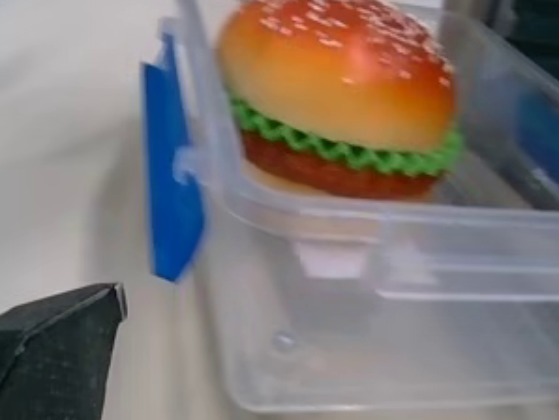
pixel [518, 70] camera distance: 31 cm
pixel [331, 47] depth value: 26 cm
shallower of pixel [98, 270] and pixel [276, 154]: Pixel [276, 154]
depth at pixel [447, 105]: 27 cm
